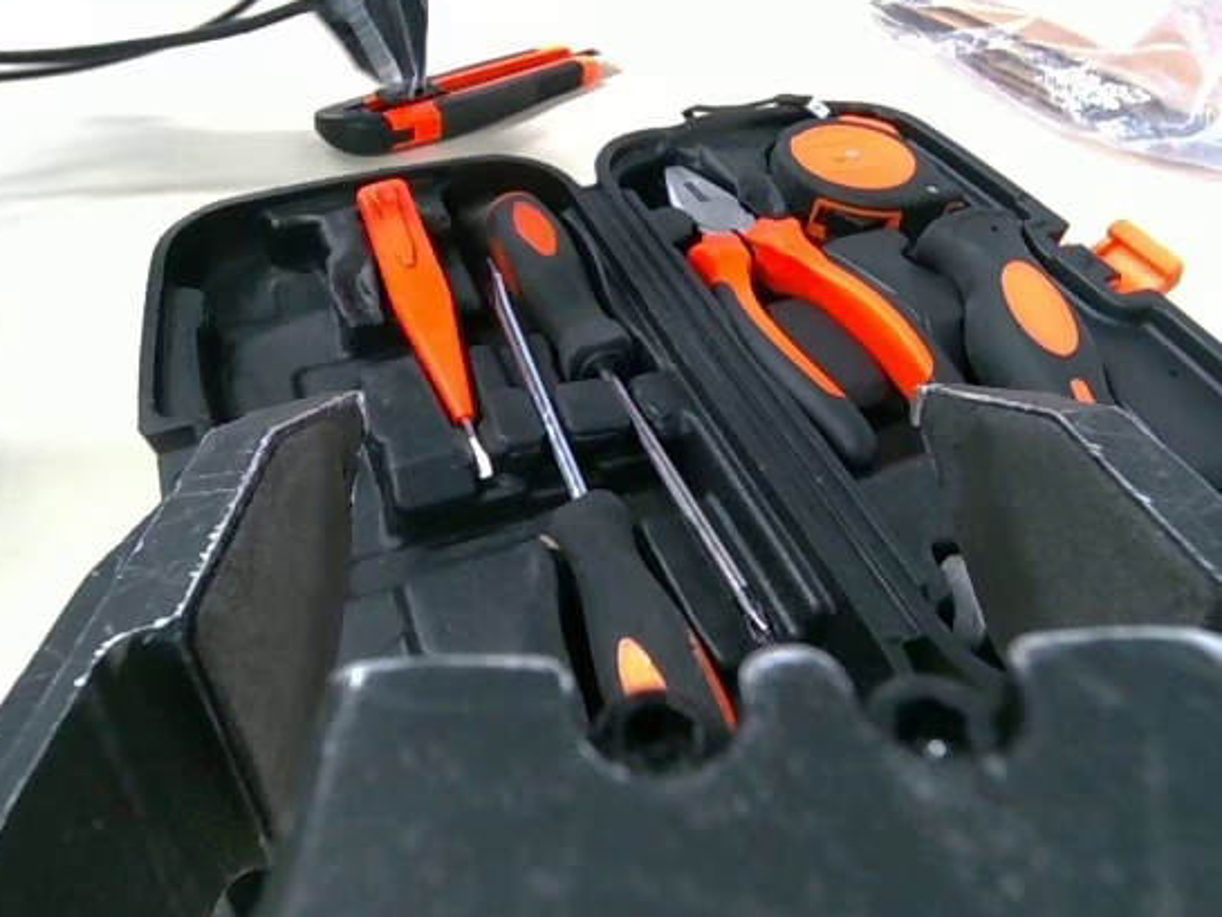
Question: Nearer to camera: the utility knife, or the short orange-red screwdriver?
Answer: short orange-red screwdriver

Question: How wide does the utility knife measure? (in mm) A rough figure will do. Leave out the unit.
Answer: 28

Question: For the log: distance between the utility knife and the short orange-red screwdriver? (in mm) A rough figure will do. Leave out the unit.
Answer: 163

